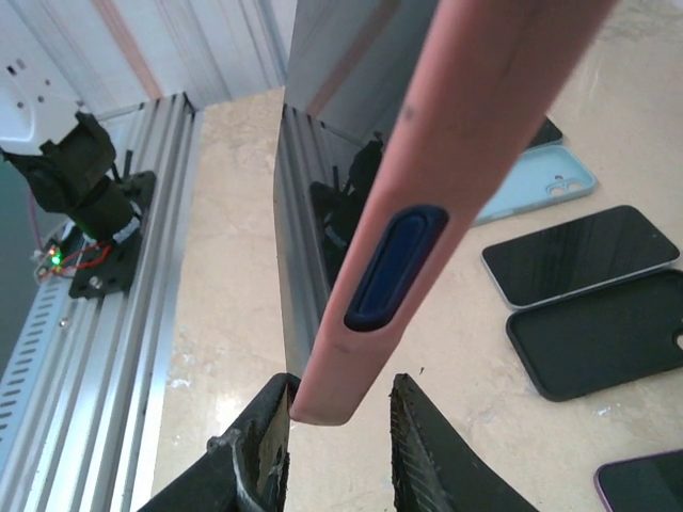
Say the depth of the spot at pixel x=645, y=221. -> In camera coordinates, the spot at pixel x=645, y=221 has a depth of 36.9 cm.
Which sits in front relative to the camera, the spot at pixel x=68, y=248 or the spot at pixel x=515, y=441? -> In the depth comparison of the spot at pixel x=68, y=248 and the spot at pixel x=515, y=441, the closer one is the spot at pixel x=515, y=441.
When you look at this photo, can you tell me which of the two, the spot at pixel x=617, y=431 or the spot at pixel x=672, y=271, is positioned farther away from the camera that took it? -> Comparing the spot at pixel x=672, y=271 and the spot at pixel x=617, y=431, the more distant object is the spot at pixel x=672, y=271.
